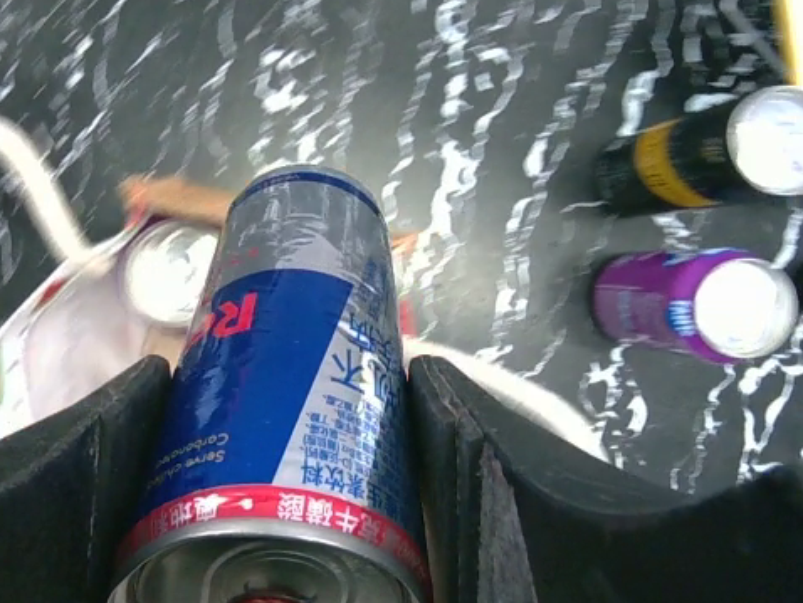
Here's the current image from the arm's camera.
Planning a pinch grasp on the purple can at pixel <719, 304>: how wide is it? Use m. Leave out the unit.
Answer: 0.057
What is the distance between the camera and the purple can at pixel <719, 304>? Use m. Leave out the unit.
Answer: 0.353
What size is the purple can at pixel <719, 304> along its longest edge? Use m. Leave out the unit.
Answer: 0.118
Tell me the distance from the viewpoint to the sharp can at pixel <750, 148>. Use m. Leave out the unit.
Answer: 0.322
